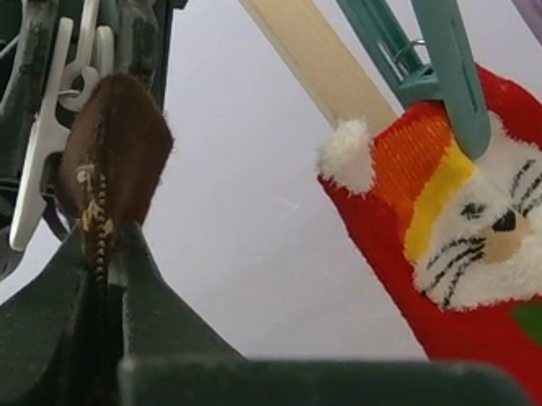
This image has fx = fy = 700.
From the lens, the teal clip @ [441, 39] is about 19.4 cm away.
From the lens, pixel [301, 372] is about 3.5 cm away.
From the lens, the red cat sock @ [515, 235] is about 20.7 cm away.
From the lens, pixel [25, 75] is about 15.0 cm away.
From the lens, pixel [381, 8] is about 21.3 cm away.
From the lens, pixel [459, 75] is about 19.9 cm away.
